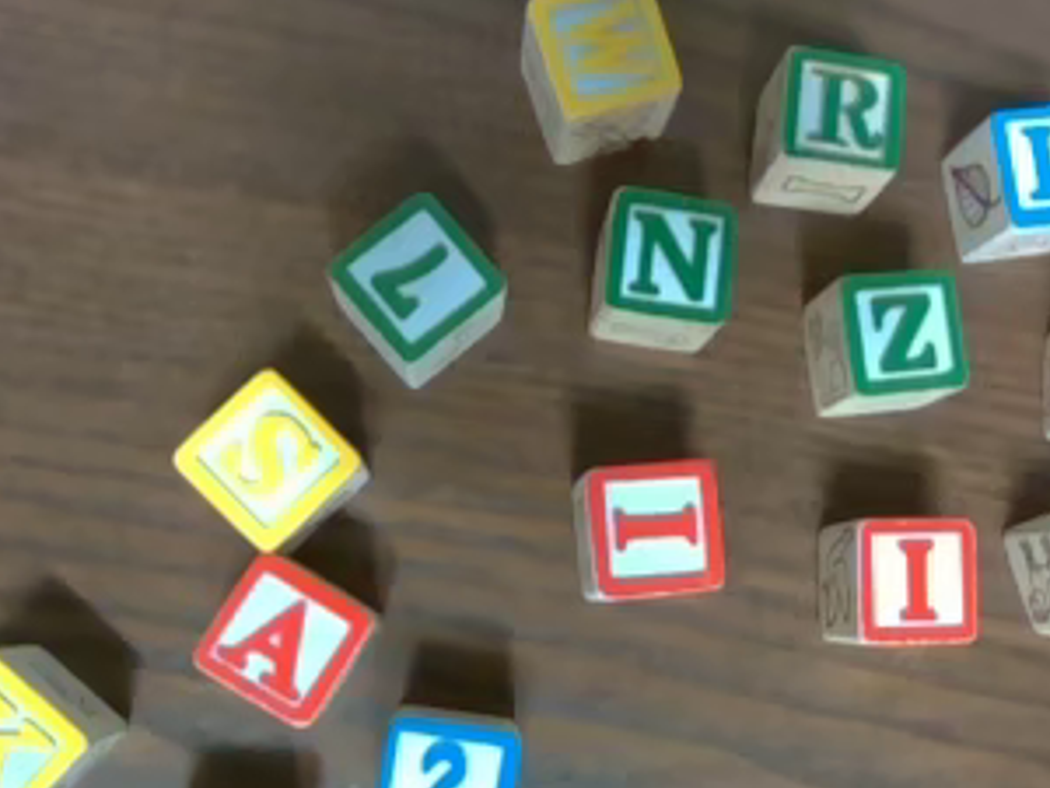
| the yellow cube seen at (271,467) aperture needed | 0.03 meters. |
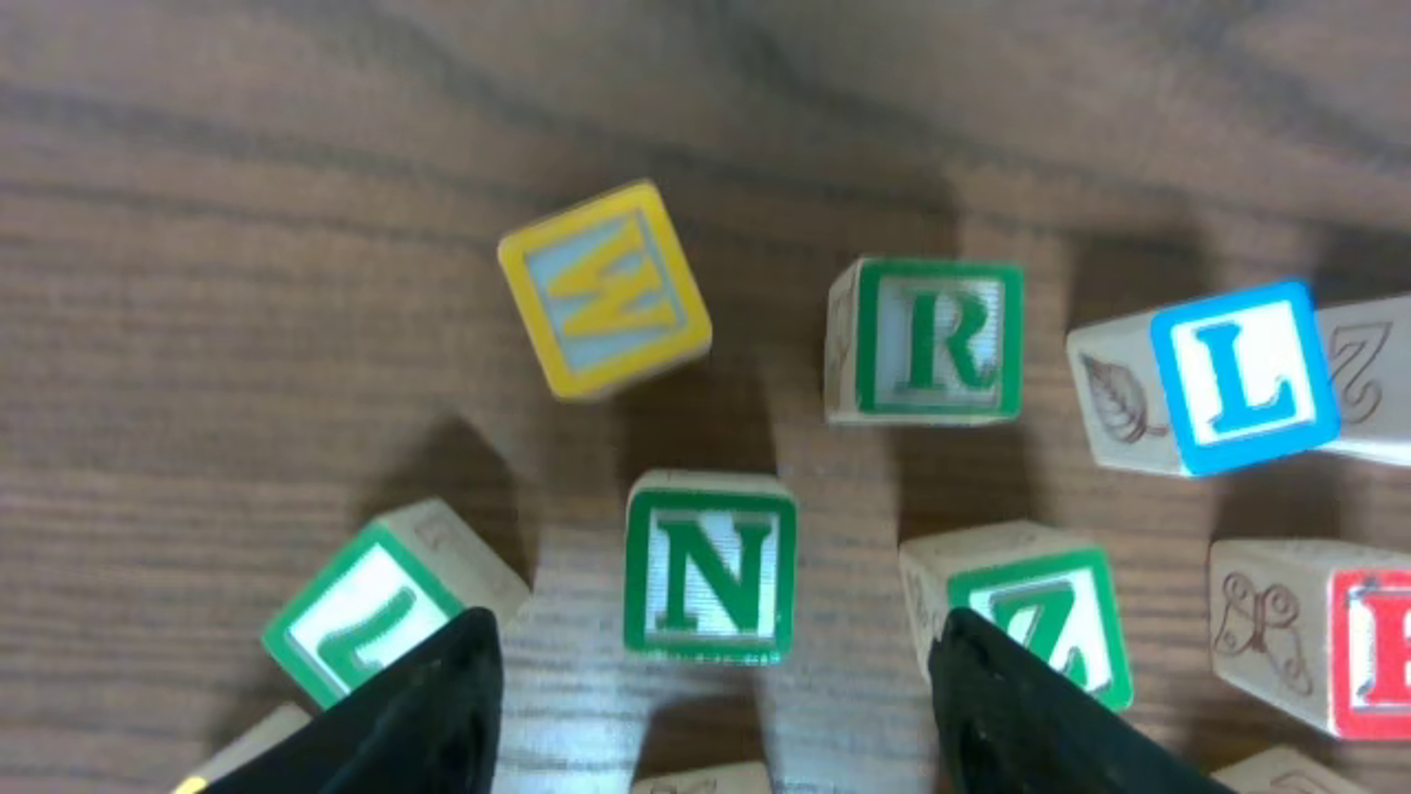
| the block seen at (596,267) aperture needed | 0.03 meters. |
